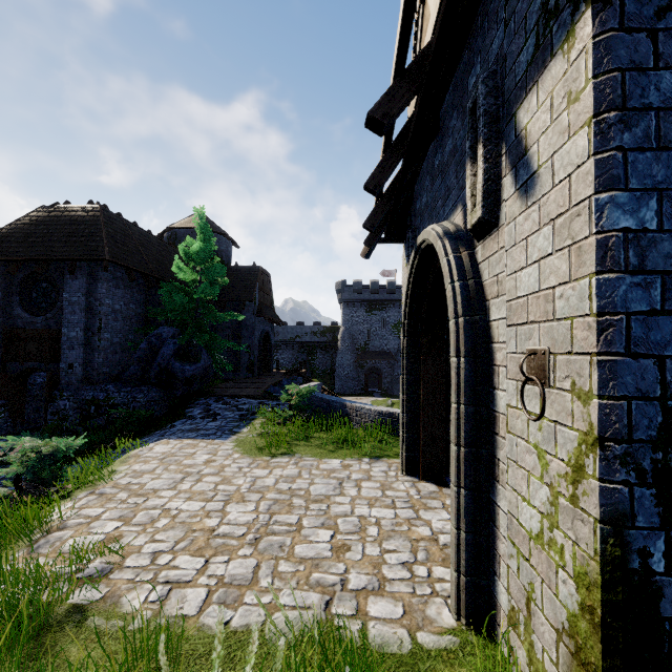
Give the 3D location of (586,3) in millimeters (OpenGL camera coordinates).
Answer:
(1213, 1610, -1628)

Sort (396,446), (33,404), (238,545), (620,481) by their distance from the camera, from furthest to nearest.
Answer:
(33,404), (396,446), (238,545), (620,481)

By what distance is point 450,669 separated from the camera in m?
2.41

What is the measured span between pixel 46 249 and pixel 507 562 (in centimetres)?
1899

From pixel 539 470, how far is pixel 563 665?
3.09 ft

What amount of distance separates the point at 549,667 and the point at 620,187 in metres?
2.53

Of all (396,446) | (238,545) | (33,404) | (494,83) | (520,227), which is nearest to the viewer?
(520,227)

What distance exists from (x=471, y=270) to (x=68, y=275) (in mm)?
17019

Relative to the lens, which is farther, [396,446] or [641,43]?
[396,446]

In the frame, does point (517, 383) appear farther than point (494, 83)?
No

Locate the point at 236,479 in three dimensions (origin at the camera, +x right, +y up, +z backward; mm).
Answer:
(-1755, -2534, -5941)

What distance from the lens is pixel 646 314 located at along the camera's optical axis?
149 cm

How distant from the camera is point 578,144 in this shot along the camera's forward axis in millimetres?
1678

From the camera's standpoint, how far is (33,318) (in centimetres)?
1462

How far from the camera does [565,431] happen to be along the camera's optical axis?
175 cm

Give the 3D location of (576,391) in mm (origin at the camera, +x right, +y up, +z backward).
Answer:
(1192, -273, -1662)

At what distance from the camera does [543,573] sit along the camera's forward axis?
1.93 m

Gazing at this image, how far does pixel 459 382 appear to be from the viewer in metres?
2.94

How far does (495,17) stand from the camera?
2.84 metres

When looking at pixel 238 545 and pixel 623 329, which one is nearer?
pixel 623 329

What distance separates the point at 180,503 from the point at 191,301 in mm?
14793

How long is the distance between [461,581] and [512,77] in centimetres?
396

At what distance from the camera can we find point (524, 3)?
224cm
